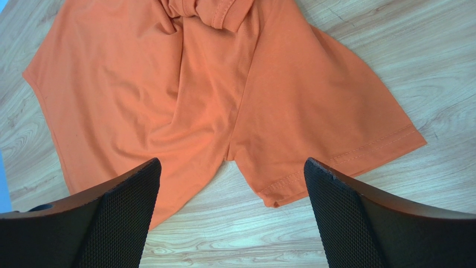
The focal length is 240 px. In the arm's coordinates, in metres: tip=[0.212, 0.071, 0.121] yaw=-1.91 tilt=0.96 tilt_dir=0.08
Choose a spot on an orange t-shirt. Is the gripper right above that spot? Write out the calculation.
Orange t-shirt: pixel (195, 83)
Spot straight below the gripper: (289, 146)
Gap right in the picture ≈ -0.122 m
Gap up in the picture ≈ 0.076 m
Picture right, in the arm's axes = (cos(yaw), sin(yaw)) = (cos(-1.91), sin(-1.91)) = (-0.333, -0.943)
Picture up, in the arm's axes = (-sin(yaw), cos(yaw)) = (0.943, -0.333)
Move = gap right × picture right + gap up × picture up = -0.122 × (-0.333, -0.943) + 0.076 × (0.943, -0.333) = (0.112, 0.090) m
New position = tip + move = (0.212, 0.071) + (0.112, 0.090) = (0.324, 0.161) m
Length of the move = √(0.112² + 0.090²) = 0.144 m
Lined up (within 0.02 m)? 0.144 ≥ 0.02, so no
